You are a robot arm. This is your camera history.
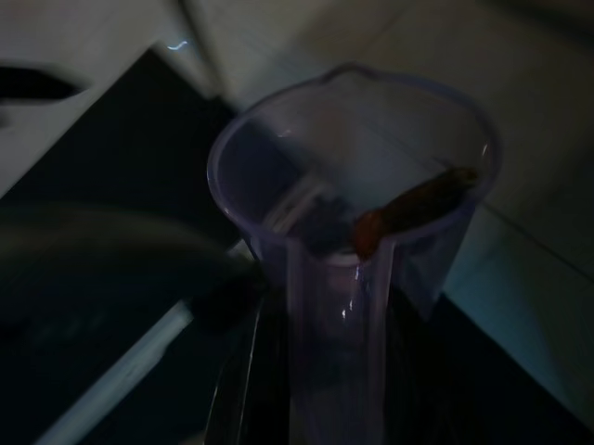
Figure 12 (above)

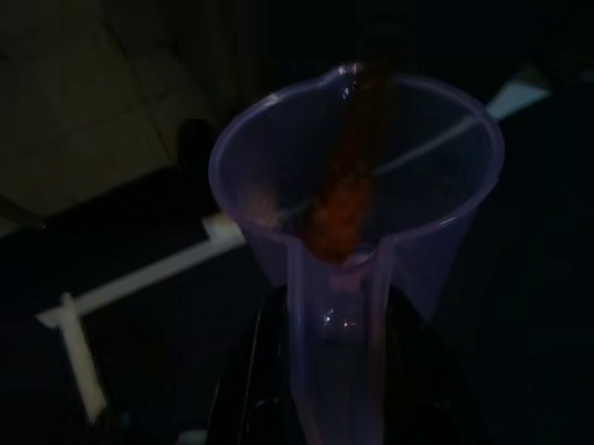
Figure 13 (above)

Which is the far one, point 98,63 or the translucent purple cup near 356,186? point 98,63
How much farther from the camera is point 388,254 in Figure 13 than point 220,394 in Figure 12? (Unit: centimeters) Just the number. 2
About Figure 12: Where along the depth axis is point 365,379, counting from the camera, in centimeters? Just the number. 9
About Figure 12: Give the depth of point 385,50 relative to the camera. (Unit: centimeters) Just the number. 89
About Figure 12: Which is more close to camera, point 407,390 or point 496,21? point 407,390
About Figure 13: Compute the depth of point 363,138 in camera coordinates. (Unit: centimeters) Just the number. 13
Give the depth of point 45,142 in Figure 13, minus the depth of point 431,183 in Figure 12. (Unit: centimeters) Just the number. 62
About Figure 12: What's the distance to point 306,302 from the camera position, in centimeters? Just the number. 9
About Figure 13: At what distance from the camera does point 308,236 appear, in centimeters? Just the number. 14
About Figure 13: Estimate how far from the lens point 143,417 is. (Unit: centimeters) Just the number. 58
